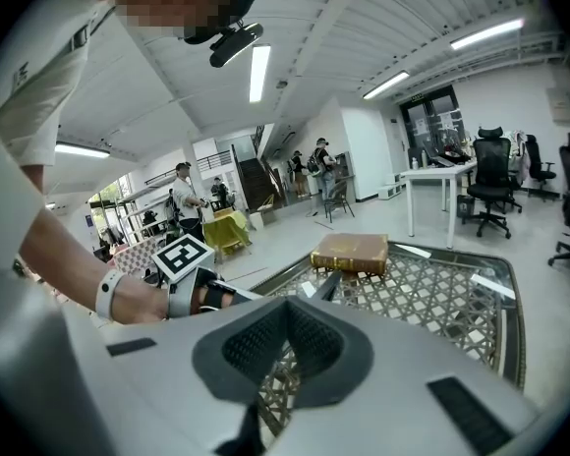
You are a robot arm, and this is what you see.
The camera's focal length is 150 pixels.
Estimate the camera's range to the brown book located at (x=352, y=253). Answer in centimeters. 40.2 cm.
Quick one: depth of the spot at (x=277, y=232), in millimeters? 3100 mm.
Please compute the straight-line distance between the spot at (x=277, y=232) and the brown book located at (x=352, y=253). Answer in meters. 2.720 m.
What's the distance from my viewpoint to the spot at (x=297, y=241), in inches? 95.2 in.
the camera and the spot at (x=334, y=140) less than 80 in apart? No.
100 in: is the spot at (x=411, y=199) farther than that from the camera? No.
